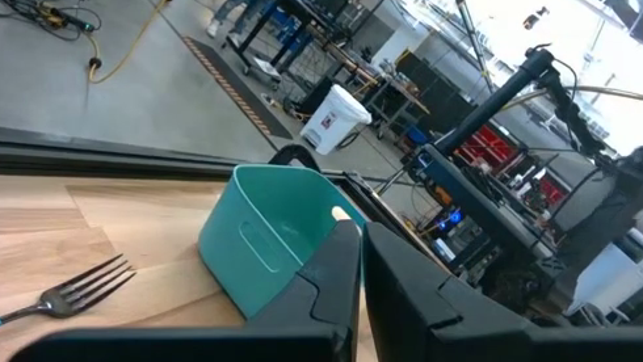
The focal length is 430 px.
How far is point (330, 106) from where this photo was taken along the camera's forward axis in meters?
4.103

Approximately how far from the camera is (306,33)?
469.3cm

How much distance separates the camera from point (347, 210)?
0.496 meters

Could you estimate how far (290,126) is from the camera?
13.814ft

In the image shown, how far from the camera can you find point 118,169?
0.375 meters

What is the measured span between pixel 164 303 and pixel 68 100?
212.9 cm

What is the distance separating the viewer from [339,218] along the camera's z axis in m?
0.499

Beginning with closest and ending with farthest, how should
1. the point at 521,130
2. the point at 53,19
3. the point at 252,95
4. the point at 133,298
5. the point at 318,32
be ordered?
the point at 133,298 < the point at 53,19 < the point at 521,130 < the point at 252,95 < the point at 318,32

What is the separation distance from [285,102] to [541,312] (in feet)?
13.623

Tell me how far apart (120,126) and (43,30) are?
80.9 centimetres

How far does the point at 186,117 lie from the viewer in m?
2.831

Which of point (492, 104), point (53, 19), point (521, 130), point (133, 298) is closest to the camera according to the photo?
point (133, 298)

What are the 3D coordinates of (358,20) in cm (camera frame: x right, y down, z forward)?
(42.6, -183.0, 476.3)

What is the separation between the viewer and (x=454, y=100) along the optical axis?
183.67 inches

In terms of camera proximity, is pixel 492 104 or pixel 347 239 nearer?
pixel 347 239

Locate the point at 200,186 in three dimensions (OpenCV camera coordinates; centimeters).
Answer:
(-13.2, 0.6, 46.2)

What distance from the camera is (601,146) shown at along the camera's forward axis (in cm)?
128.6

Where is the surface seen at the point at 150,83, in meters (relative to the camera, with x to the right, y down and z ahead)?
(-1.151, -0.659, 2.829)

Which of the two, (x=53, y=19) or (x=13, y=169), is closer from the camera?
(x=13, y=169)

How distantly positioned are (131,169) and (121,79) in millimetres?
2528

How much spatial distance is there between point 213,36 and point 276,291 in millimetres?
4894

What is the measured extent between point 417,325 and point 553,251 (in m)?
0.789

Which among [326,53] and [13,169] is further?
[326,53]
